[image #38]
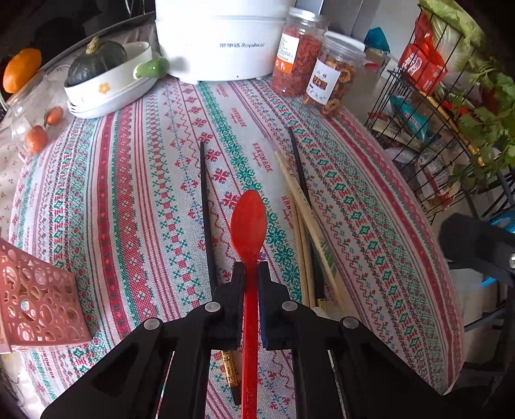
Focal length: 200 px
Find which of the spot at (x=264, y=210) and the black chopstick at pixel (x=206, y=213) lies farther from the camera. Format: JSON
{"value": "black chopstick at pixel (x=206, y=213)"}
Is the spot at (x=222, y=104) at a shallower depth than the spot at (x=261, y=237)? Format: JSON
{"value": false}
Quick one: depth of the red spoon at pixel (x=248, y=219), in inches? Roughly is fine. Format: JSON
{"value_in": 5}
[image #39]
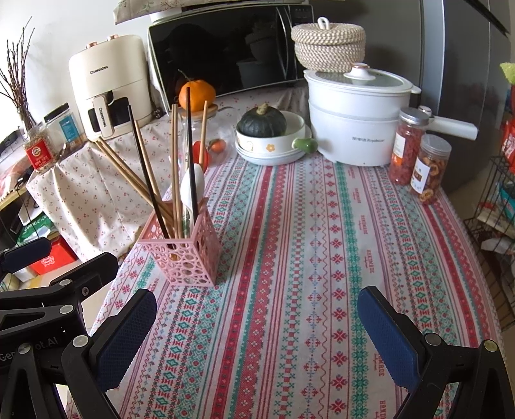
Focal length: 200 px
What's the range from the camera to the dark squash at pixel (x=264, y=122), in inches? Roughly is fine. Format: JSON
{"value_in": 18}
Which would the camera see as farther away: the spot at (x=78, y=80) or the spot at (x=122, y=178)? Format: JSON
{"value": "spot at (x=122, y=178)"}
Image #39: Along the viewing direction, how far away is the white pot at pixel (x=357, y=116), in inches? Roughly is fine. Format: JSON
{"value_in": 15}
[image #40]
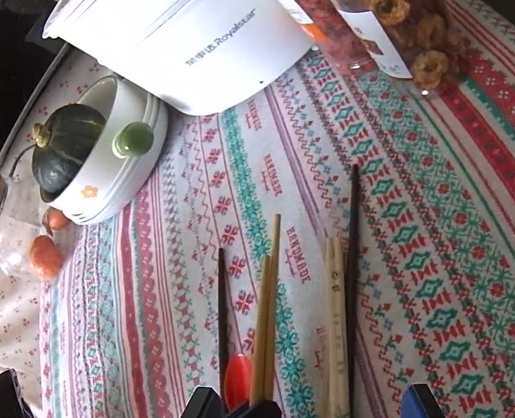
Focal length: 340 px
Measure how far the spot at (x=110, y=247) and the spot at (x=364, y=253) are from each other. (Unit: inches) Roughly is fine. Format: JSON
{"value_in": 12}
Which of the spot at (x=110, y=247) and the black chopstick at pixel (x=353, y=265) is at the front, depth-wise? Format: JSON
{"value": "black chopstick at pixel (x=353, y=265)"}
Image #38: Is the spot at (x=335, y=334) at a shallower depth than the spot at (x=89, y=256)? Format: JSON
{"value": true}
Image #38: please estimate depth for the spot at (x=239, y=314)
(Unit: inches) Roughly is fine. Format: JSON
{"value_in": 3}
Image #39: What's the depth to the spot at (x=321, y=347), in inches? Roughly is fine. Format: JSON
{"value_in": 9}
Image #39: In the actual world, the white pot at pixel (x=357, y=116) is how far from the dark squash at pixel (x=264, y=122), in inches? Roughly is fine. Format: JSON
{"value_in": 8}
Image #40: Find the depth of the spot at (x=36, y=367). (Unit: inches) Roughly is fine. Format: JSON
{"value_in": 27}
